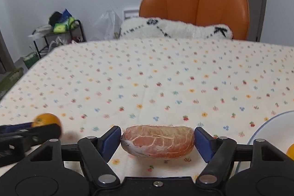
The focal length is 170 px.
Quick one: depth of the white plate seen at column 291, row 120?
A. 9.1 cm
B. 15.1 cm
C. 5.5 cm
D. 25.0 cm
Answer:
B
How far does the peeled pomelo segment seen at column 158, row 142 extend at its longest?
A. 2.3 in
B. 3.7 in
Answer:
A
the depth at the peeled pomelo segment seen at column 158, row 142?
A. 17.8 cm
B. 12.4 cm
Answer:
B
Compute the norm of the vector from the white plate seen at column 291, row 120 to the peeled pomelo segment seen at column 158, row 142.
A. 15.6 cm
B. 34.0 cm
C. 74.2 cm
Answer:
A
